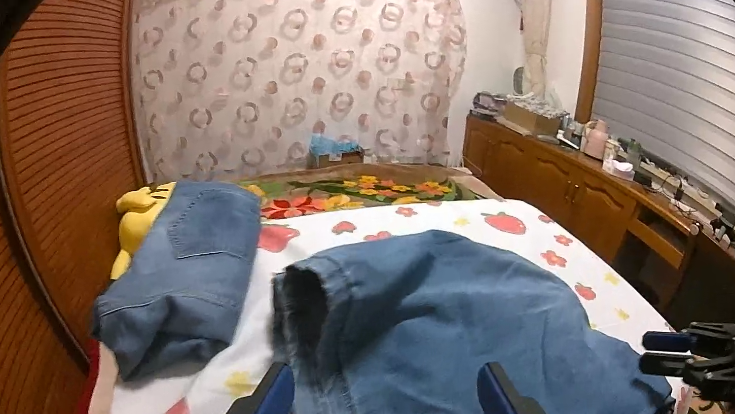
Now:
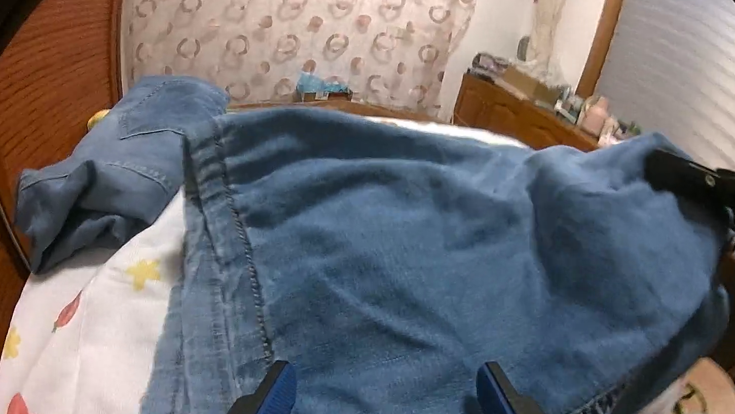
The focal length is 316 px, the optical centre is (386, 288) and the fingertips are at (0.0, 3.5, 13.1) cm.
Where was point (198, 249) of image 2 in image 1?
[296, 360]
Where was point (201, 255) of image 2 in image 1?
[300, 365]
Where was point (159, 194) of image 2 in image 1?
[233, 317]
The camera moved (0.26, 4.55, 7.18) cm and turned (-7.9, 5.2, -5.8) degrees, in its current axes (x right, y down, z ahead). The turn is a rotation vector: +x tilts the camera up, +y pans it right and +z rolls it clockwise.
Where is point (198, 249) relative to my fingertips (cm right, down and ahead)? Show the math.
Same point in image 1: (296, 360)
Lens distortion: too large to triangulate
Depth by eye: about 13.8 cm
Right of the camera: about -9.5 cm
Down from the camera: about -1.9 cm
From the fingertips = (right, down, depth) - fingertips = (-9.5, -1.9, 13.8) - (0.0, 3.5, 13.1) = (-9.5, -5.4, 0.7) cm
Would closing now pinch that exact spot? no
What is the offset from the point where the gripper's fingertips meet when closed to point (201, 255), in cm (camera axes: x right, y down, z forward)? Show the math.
Same point in image 1: (300, 365)
Lens distortion: too large to triangulate
Depth by eye: about 13.7 cm
Right of the camera: about -9.2 cm
Down from the camera: about -1.6 cm
From the fingertips = (right, down, depth) - fingertips = (-9.2, -1.6, 13.7) - (0.0, 3.5, 13.1) = (-9.2, -5.1, 0.6) cm
Would closing now pinch that exact spot? no
